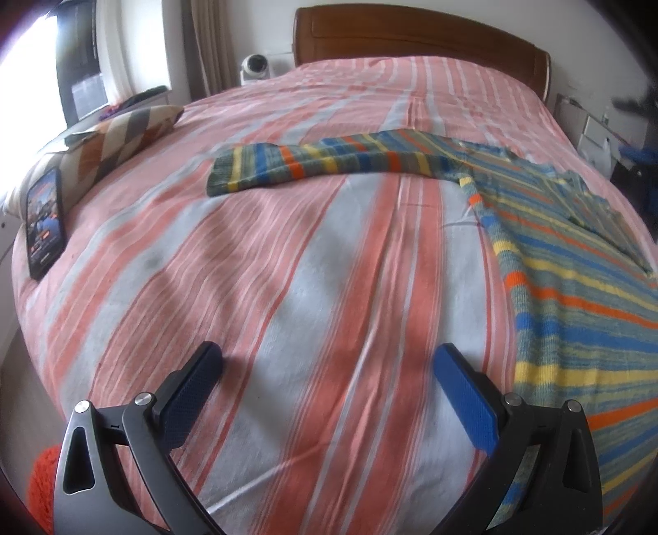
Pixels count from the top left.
Question: How far back from the lens is the bed at (288, 267)?
Answer: 0.130 m

Question: Camera-to-pixel (372, 482) range?
Answer: 0.069 m

Question: How much farther off is pixel (316, 293) than pixel (361, 444)?
Answer: 0.042 m

Question: how far away is pixel (202, 146) from the camera in this shot
Answer: 0.267 m

Question: How far away does pixel (361, 259) sit from the point where this was shot?
Answer: 0.133 m

